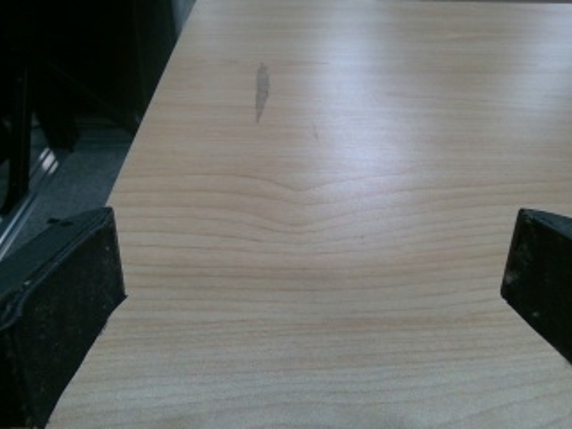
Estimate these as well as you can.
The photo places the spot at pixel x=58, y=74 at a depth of 100.9 cm.
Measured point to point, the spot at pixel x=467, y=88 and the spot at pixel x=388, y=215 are 17.2 cm apart.
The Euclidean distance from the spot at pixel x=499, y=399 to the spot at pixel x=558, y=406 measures 1.9 cm.
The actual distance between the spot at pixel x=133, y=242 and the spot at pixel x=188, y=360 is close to 6.7 cm.
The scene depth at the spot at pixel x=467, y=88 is 30.8 cm.
